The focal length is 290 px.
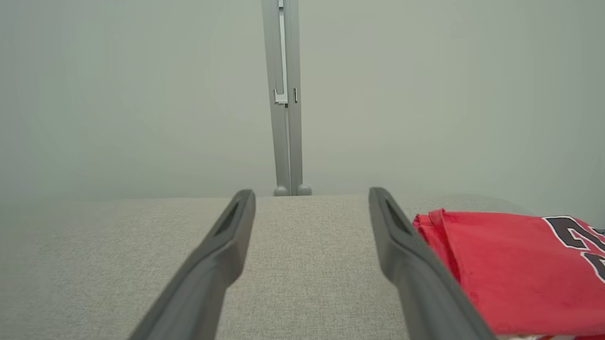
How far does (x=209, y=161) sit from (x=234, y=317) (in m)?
0.563

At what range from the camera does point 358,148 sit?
75.7cm

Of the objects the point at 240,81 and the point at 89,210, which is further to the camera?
the point at 240,81

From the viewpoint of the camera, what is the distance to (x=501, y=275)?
230 millimetres

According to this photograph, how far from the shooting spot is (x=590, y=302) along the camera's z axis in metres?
0.216

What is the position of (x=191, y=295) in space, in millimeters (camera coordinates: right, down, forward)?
(-26, 30, 68)

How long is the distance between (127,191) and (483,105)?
970 mm

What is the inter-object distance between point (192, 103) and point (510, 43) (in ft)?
2.496

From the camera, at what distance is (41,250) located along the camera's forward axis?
1.181 feet

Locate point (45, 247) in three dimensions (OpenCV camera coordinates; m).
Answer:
(-0.335, 0.102, 0.364)

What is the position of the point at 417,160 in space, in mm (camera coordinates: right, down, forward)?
(306, -26, 765)

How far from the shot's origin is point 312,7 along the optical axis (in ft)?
2.081

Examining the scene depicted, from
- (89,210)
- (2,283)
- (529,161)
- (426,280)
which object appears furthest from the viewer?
(529,161)

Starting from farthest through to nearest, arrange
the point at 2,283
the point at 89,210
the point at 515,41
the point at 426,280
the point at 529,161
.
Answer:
1. the point at 529,161
2. the point at 515,41
3. the point at 89,210
4. the point at 2,283
5. the point at 426,280

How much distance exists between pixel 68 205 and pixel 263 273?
1.290 ft

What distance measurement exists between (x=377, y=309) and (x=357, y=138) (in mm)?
526

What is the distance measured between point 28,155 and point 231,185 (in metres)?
0.574

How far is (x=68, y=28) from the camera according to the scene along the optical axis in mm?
646

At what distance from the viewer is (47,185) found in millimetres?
808

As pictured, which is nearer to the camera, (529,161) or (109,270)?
(109,270)

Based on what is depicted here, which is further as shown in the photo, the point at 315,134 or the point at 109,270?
the point at 315,134

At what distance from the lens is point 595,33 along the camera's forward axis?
0.634 meters

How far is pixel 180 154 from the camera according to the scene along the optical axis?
2.506 feet
